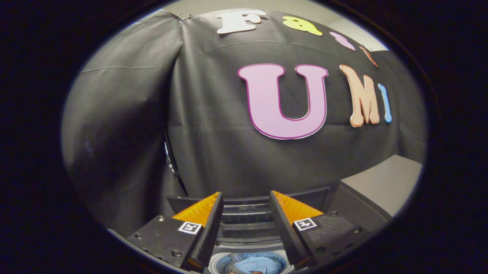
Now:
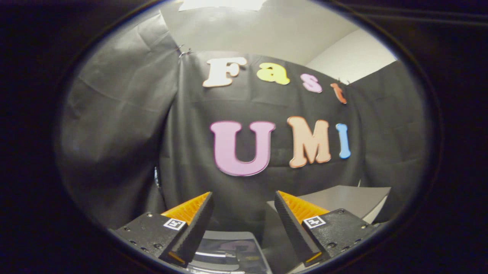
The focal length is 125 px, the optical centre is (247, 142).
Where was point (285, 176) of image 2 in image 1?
[342, 139]
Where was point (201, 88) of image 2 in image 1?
[216, 37]
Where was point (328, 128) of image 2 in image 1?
[374, 85]
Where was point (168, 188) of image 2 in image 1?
[186, 167]
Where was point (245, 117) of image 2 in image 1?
[286, 60]
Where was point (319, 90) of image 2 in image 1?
[353, 48]
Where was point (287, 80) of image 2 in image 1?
[320, 33]
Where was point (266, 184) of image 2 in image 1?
[321, 151]
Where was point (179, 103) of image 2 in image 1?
[187, 56]
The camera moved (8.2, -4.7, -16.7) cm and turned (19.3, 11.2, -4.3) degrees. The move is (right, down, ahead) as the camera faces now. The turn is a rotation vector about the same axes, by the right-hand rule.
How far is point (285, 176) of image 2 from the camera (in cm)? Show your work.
Match in image 1: (342, 139)
Lens distortion: too large to triangulate
Estimated depth ≈ 56.7 cm
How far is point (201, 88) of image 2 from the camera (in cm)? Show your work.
Match in image 1: (216, 37)
Lens distortion: too large to triangulate
Estimated depth ≈ 58.2 cm
